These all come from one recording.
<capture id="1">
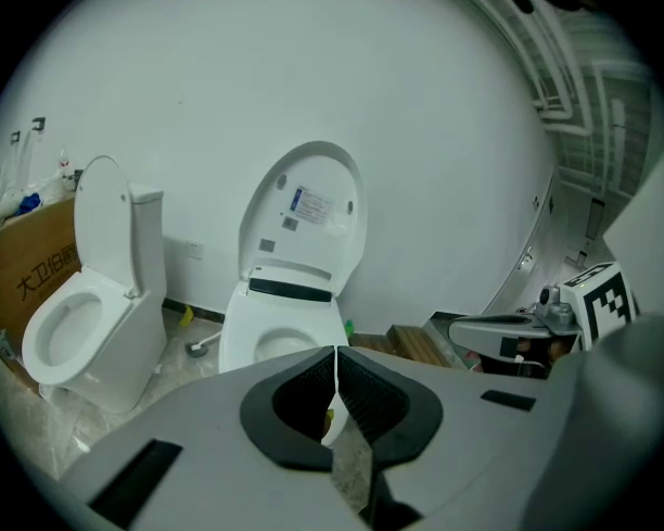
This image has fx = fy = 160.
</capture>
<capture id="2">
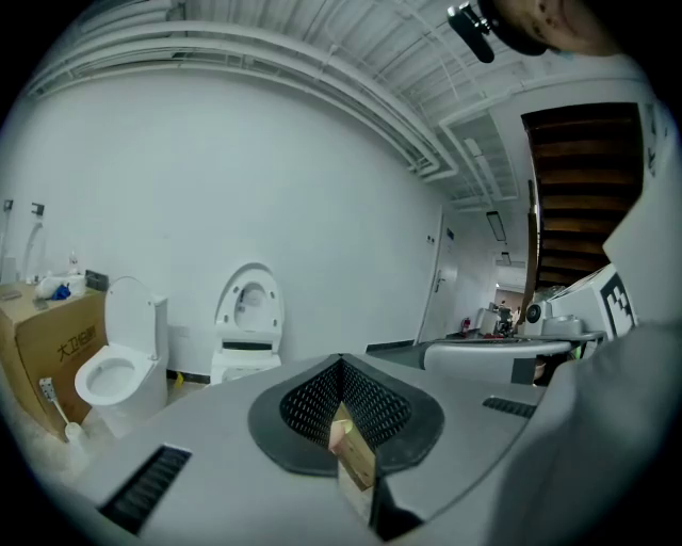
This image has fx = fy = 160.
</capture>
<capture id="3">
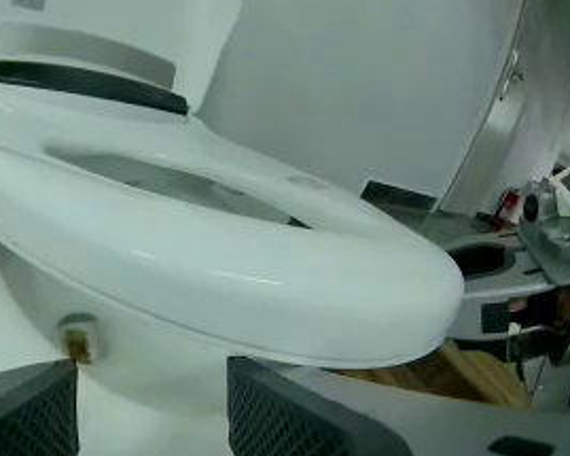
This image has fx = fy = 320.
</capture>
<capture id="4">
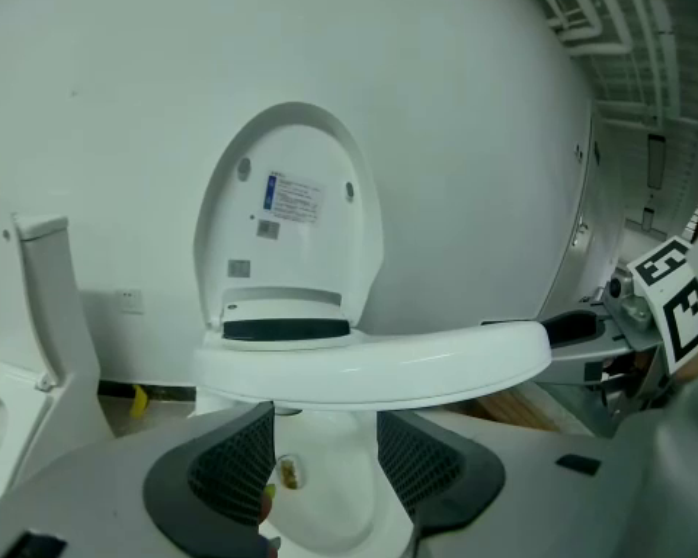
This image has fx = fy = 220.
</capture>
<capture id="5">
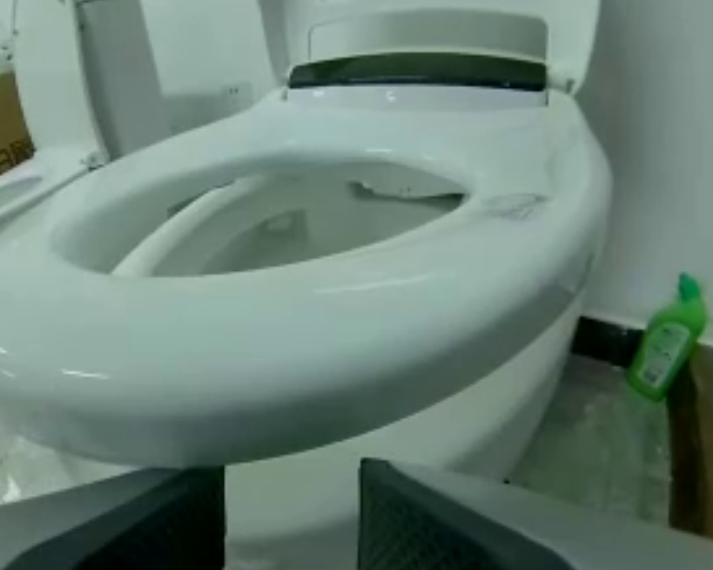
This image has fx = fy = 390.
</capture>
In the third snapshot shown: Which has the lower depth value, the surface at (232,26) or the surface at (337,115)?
surface at (232,26)
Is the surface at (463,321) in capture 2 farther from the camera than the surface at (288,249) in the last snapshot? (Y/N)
Y
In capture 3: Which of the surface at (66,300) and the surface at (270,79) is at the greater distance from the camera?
surface at (270,79)
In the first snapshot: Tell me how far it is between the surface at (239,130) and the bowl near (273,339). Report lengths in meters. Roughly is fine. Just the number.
0.76
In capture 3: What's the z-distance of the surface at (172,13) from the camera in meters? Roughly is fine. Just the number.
0.46
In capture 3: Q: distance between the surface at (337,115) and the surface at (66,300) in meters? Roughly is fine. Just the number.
0.96
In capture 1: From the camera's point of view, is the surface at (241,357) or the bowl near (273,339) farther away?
bowl near (273,339)
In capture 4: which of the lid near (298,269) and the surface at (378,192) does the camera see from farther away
surface at (378,192)
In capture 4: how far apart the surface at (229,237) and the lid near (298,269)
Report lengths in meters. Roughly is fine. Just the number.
0.18
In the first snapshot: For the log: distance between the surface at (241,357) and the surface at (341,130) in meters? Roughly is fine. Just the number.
0.82
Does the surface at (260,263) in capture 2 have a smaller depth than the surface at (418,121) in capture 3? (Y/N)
Y
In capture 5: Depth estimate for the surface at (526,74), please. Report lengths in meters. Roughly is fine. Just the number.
0.36
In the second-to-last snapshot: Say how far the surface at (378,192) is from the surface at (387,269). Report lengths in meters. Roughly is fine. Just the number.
0.27
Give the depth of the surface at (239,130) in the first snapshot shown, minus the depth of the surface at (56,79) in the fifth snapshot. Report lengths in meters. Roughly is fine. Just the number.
-0.10
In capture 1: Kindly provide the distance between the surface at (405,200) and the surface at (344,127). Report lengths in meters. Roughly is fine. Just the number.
0.42
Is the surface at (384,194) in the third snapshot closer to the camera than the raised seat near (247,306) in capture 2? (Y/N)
N
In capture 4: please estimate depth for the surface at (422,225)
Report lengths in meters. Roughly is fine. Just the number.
0.78
